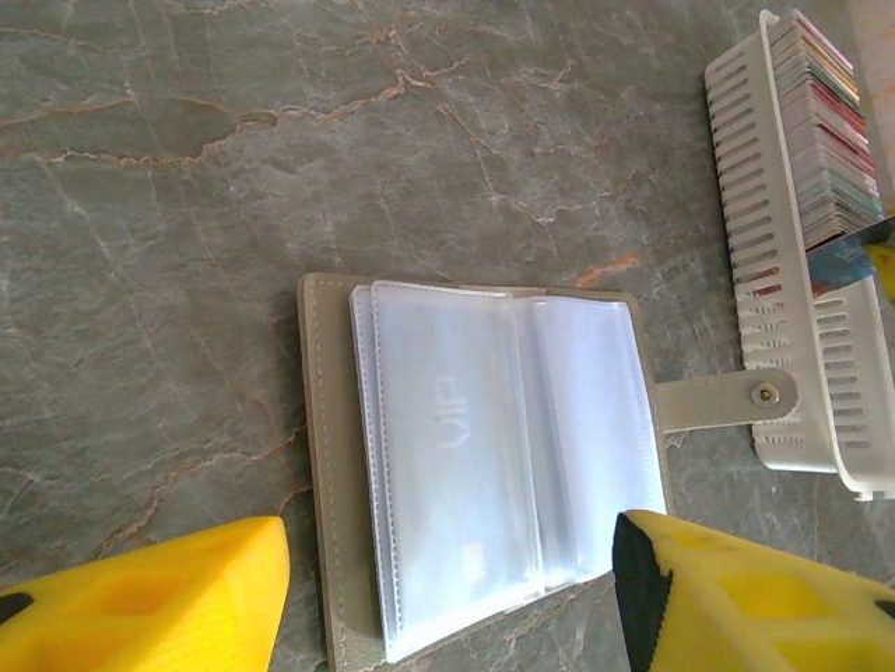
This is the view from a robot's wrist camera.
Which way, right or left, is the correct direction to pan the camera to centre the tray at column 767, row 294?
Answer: Right.
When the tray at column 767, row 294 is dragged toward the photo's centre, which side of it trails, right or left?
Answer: Right.
